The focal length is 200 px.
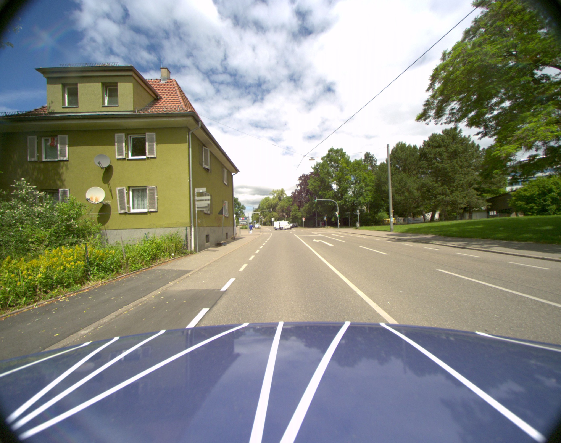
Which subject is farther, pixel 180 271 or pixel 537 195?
pixel 537 195

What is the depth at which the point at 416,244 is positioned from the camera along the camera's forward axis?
12.9 meters

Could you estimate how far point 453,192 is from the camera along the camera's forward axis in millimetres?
33416

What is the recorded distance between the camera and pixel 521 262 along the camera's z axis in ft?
24.2

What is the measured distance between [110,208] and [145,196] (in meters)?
1.70

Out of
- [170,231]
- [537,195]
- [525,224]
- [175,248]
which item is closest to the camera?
[175,248]

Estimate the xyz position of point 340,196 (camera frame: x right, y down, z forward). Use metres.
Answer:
(15.38, -6.97, 51.54)

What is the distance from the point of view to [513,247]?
31.0 ft

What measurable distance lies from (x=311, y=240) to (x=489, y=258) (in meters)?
11.2

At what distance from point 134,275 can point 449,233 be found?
21365mm

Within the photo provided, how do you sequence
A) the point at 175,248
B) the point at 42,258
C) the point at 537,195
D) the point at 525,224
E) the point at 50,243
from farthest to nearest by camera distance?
the point at 537,195 → the point at 525,224 → the point at 175,248 → the point at 50,243 → the point at 42,258

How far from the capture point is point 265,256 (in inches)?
401

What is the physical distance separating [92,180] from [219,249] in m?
7.36

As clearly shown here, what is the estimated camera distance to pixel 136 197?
1023cm

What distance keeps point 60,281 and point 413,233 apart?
23033 mm

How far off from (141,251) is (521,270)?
41.9ft

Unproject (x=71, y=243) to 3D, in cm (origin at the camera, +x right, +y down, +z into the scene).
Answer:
(-715, 66, 671)

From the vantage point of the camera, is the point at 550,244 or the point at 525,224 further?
the point at 525,224

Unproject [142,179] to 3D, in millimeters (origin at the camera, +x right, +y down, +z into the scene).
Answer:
(-7009, -2242, 9935)

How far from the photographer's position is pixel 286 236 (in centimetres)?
2293

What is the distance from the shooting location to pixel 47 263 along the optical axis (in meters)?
4.72

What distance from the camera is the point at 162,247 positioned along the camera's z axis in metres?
8.44

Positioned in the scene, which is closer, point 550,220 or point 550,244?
point 550,244
